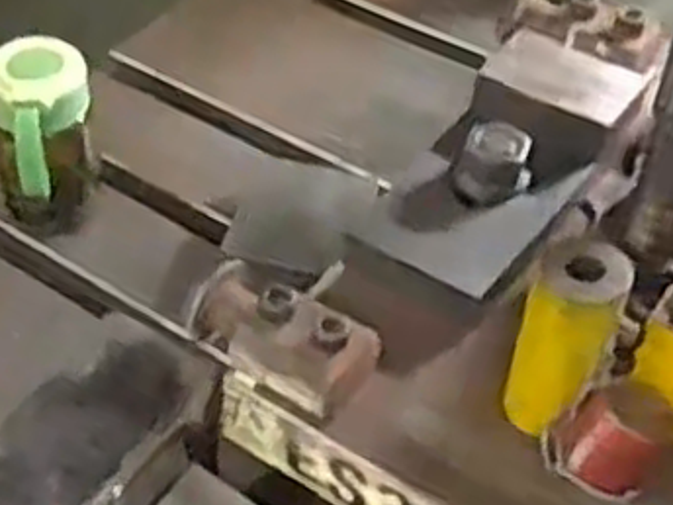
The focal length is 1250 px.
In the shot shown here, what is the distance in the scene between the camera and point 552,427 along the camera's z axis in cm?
59.0

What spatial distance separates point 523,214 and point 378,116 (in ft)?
1.294

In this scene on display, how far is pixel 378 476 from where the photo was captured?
59.7 cm

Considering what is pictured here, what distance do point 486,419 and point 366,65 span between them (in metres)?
0.548

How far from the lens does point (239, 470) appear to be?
2.524ft

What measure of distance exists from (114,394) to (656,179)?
0.280m

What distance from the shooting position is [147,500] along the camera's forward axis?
0.626 meters

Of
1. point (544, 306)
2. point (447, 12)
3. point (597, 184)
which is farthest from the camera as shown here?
point (447, 12)

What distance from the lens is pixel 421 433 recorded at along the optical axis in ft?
1.995

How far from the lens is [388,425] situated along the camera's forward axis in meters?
0.608

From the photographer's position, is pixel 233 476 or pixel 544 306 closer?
pixel 544 306

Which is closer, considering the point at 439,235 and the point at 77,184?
the point at 439,235

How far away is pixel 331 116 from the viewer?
3.459 feet

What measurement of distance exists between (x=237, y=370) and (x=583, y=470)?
0.561 ft

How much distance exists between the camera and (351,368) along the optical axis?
59.5 centimetres

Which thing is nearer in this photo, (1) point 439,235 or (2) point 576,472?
(2) point 576,472

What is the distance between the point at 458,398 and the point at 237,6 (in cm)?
57.4

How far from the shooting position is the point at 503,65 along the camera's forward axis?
0.752m

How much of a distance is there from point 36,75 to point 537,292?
1.334 ft

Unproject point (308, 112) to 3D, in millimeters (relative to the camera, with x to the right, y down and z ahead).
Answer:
(-24, -115, 1050)

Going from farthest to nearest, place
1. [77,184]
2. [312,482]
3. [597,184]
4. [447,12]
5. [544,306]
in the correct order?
[447,12] > [77,184] > [597,184] > [312,482] > [544,306]

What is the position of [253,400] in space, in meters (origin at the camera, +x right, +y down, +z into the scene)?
(-0.041, 0.073, 0.617)

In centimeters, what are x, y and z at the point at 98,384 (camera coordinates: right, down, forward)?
(-11.6, 6.4, 60.2)
